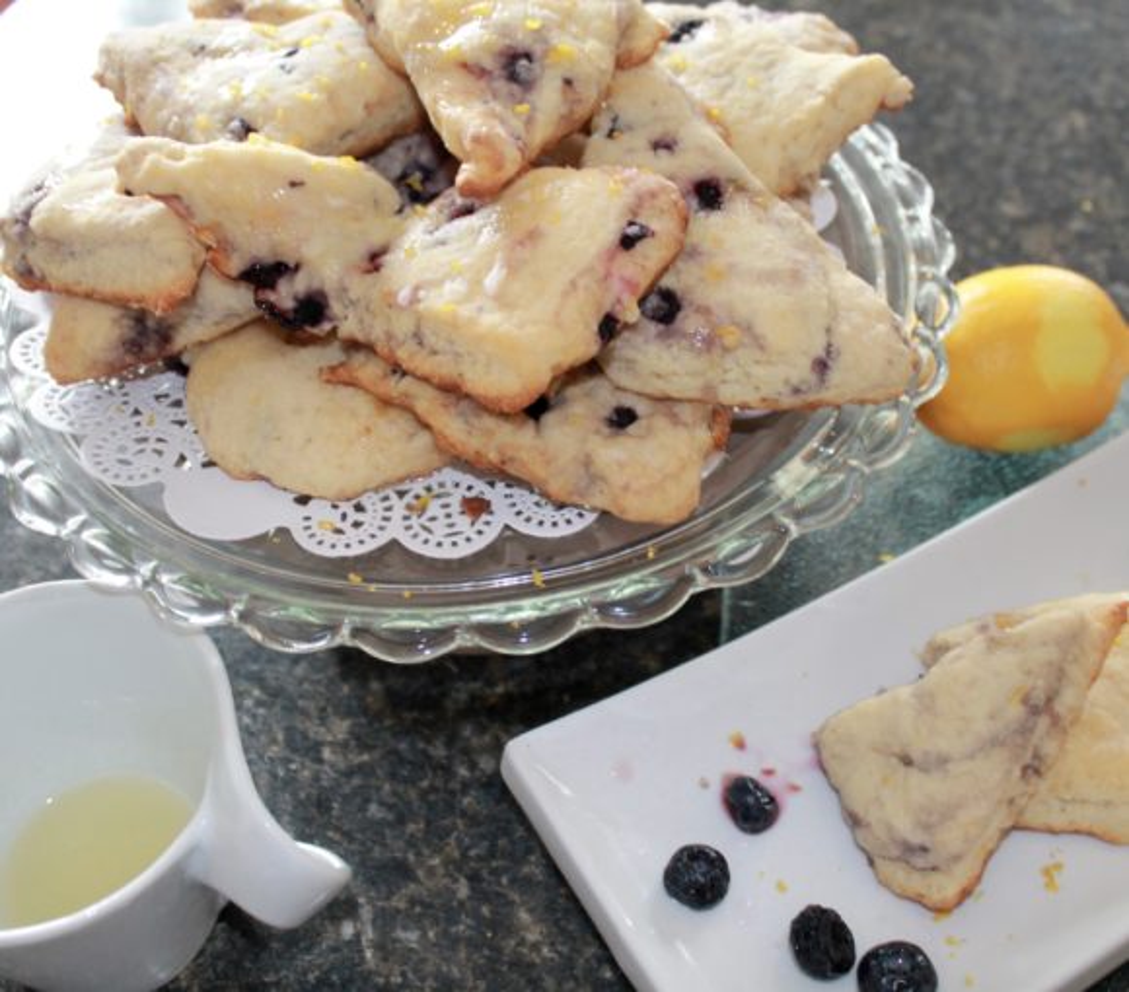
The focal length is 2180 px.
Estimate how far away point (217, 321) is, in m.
0.579
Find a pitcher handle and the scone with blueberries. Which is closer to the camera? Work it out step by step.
Pitcher handle: pixel (261, 852), depth: about 51.1 cm
Scone with blueberries: pixel (964, 749), depth: about 57.4 cm
Depths: 51.1 < 57.4
Closer to the camera: pitcher handle
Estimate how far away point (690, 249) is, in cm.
56.8
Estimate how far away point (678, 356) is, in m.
0.558
